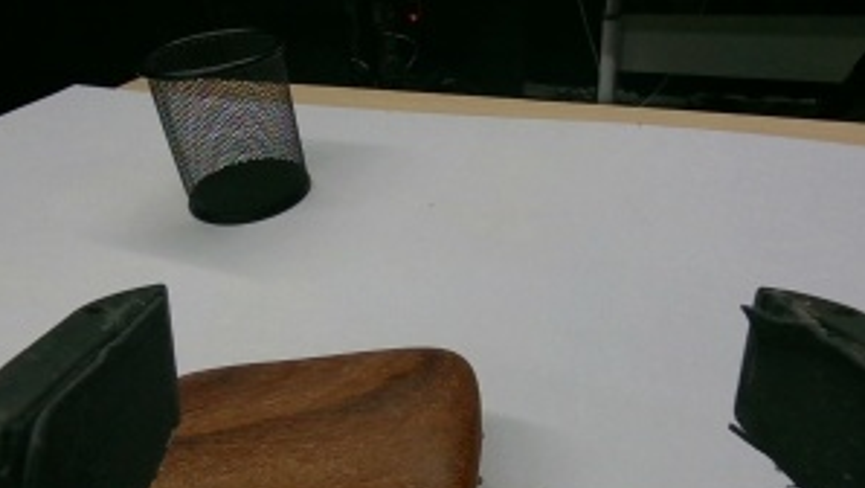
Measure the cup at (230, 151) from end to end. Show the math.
Physical size: about 12.7 cm
Opposite edges: (208, 32), (244, 220)
Apparent size = sqrt((244 - 208)^2 + (220 - 32)^2) = 191 px
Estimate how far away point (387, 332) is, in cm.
29.4
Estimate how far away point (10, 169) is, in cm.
51.2
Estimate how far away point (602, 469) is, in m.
0.22
